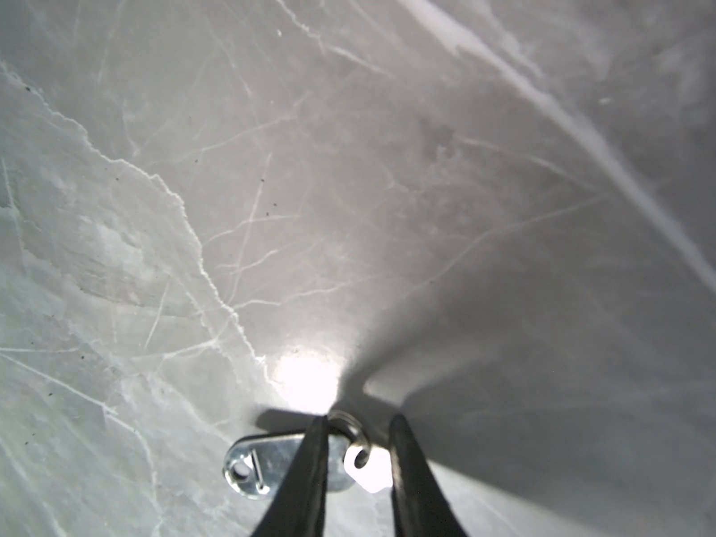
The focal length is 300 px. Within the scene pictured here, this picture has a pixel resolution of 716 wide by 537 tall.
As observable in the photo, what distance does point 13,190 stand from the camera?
5.27 inches

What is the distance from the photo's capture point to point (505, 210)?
7.8 centimetres

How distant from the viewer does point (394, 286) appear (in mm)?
90

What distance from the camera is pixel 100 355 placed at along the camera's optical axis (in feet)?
0.45

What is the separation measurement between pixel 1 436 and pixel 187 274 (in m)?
0.17

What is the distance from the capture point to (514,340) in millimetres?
83

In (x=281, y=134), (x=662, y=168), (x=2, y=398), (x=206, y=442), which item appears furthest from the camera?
(x=2, y=398)

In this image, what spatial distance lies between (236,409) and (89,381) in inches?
3.23

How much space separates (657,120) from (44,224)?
0.21 m

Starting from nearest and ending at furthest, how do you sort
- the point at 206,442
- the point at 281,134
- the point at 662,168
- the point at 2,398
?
the point at 662,168
the point at 281,134
the point at 206,442
the point at 2,398

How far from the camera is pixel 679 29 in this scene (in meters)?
0.06

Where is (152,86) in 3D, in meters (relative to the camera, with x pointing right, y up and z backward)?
(-0.072, 0.060, -0.103)

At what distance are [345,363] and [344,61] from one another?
8.5 cm

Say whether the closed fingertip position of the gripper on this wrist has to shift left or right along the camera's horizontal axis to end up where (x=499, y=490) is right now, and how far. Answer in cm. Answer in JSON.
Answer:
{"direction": "right", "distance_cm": 4.4}

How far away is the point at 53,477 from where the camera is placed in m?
0.16

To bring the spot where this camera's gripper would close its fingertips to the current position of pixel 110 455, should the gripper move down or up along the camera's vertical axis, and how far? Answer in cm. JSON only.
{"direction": "down", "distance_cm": 3.6}

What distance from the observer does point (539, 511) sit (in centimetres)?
9.0

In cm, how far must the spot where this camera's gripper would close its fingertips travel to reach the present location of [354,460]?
1.3

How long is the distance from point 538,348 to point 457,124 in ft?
0.20

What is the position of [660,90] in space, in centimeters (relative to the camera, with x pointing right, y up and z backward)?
(6.6, 3.7, -6.5)

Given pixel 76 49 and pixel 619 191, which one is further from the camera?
pixel 76 49

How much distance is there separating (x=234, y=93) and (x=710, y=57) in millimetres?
118

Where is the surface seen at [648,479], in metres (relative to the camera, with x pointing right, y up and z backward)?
(0.075, -0.052, -0.080)

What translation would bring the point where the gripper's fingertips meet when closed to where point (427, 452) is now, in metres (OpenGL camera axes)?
(0.023, -0.007, -0.001)

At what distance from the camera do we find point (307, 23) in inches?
3.31

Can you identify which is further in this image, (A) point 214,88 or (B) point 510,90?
(A) point 214,88
